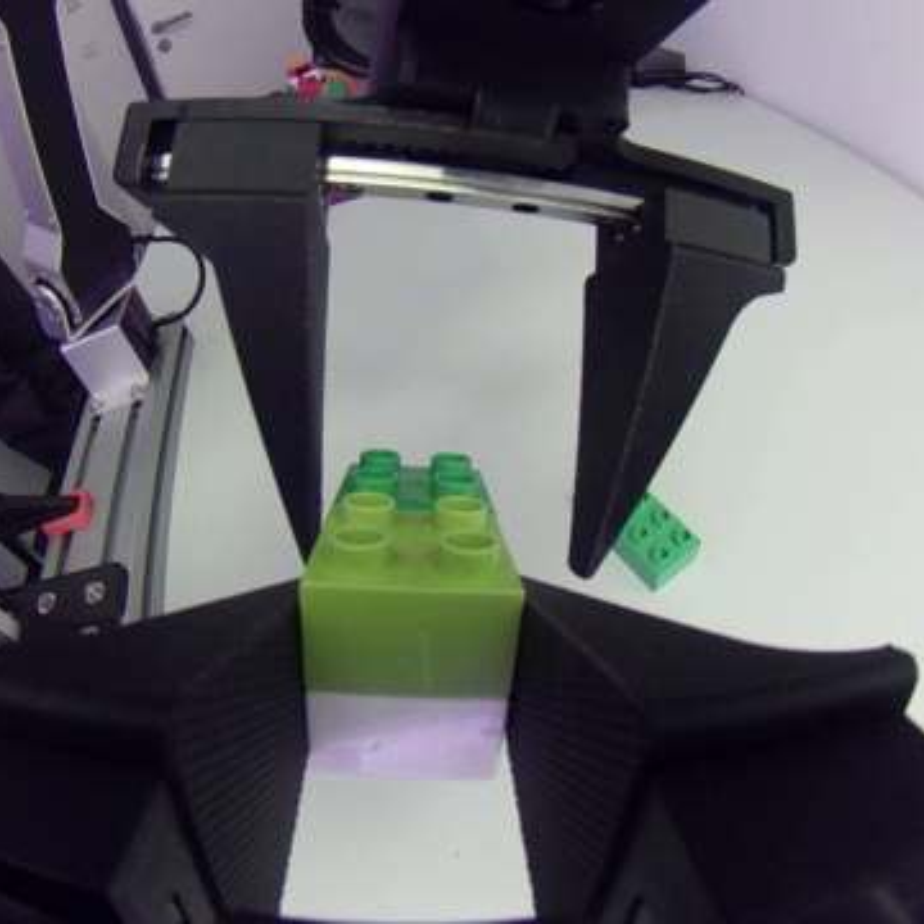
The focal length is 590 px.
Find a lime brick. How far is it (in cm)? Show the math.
Pixel: (414, 591)
Edge pixels: (307, 569), (517, 578)
Size in pixels = √((517 − 307)² + (578 − 569)²) = 210 px
Actual size ≈ 3.2 cm
Distance from the camera = focal length × actual size ÷ size in pixels = 590 × 3.2 ÷ 210 = 9.0 cm
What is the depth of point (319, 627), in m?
0.083
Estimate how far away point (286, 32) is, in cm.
188.6
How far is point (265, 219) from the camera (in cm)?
10.0
